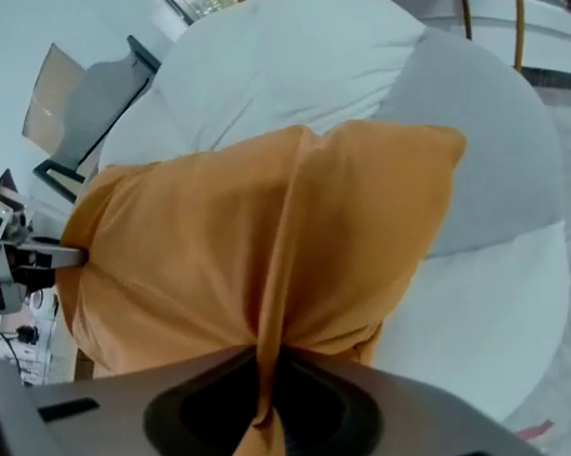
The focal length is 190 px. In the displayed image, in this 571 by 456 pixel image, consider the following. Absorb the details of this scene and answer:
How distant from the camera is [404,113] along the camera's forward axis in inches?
8.19

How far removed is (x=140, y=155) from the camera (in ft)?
1.093

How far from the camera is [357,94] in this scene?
0.236 m

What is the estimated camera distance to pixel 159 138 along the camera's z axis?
33.5cm

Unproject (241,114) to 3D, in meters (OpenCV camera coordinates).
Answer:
(-0.072, -0.199, 0.305)

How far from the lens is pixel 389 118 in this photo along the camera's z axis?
0.741 feet

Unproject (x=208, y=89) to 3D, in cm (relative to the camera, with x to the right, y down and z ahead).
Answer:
(-12.9, -24.9, 28.5)

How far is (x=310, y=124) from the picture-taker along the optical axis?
0.281m

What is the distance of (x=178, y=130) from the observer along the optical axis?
0.340 meters

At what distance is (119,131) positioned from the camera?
31.2 centimetres

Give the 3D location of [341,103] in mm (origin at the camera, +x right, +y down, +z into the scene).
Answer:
(82, -180, 249)

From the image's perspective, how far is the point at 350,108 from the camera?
24.8 centimetres
